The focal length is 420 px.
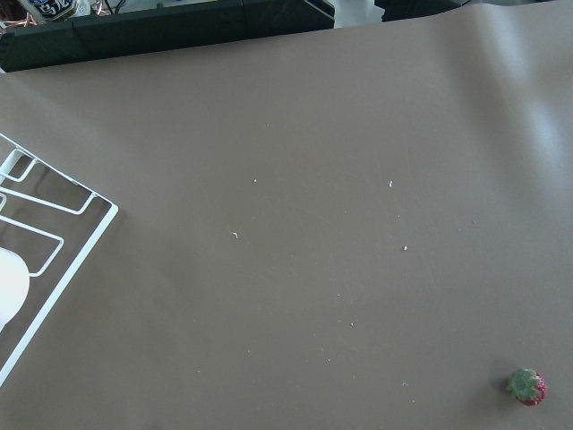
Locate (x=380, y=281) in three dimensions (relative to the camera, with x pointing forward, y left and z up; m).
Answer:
(0.425, -0.096, -0.066)

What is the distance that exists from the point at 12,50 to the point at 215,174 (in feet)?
0.869

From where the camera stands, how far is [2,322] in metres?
0.325

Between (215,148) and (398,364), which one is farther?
(215,148)

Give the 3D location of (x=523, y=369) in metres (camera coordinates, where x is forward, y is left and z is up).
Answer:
(0.387, -0.221, -0.142)

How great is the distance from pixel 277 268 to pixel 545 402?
28.9 centimetres

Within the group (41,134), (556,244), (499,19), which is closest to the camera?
(556,244)

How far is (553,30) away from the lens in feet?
1.640

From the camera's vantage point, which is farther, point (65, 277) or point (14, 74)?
point (14, 74)

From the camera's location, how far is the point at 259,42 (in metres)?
0.496

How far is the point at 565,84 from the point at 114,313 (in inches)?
22.07

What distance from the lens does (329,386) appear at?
0.400 meters

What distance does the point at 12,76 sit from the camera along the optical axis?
48.3 cm

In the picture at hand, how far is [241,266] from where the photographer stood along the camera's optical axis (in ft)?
1.406

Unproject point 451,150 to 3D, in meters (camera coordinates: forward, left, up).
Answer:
(0.461, -0.182, 0.075)

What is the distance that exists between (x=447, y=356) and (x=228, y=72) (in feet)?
1.271

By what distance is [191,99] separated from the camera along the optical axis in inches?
18.75

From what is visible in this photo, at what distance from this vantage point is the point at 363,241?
43.6 cm

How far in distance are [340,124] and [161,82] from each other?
0.695 feet

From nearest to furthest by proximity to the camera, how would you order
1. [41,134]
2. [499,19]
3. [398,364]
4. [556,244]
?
[398,364]
[556,244]
[41,134]
[499,19]

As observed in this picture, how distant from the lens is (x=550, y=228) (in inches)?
17.30

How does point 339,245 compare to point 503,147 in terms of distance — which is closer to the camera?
point 339,245

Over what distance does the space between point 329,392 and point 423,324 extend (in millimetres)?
114
